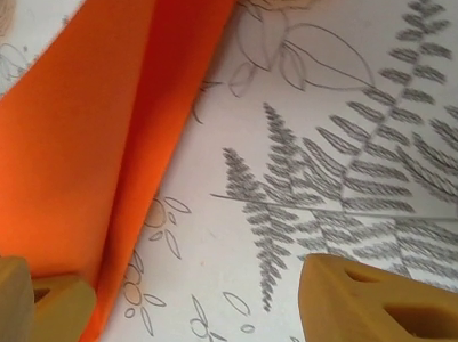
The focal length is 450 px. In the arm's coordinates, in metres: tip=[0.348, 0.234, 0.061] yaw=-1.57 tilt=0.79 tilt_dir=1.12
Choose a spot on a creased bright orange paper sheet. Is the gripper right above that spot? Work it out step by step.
Creased bright orange paper sheet: at (66, 160)
Spot straight below the gripper: (276, 216)
Gap right in the image ~ -0.028 m
Gap up in the image ~ 0.021 m
Image right, in the arm's axes = (cos(yaw), sin(yaw)) = (cos(-1.57), sin(-1.57)) = (0.001, -1.000)
Image up, in the arm's axes = (-sin(yaw), cos(yaw)) = (1.000, 0.001)
Move = gap right * image right + gap up * image up = -0.028 * (0.001, -1.000) + 0.021 * (1.000, 0.001) = (0.021, 0.028) m
Target = tip + move = (0.348, 0.234) + (0.021, 0.028) = (0.369, 0.262) m
Length of the move = sqrt(0.021**2 + 0.028**2) = 0.035 m
Lined up (within 0.02 m)? 0.035 >= 0.02, so no
